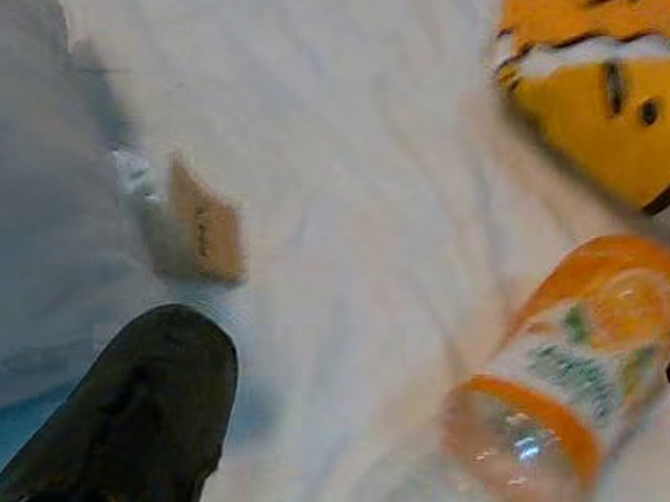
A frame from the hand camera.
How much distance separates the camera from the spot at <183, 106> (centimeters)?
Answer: 38.3 centimeters
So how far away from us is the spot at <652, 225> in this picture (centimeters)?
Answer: 28.1 centimeters
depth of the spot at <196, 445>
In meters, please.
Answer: 0.080 meters
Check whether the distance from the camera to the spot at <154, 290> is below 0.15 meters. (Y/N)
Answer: N
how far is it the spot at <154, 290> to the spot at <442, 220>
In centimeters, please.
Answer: 13.7 centimeters
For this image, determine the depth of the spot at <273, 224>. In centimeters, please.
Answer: 31.7 centimeters
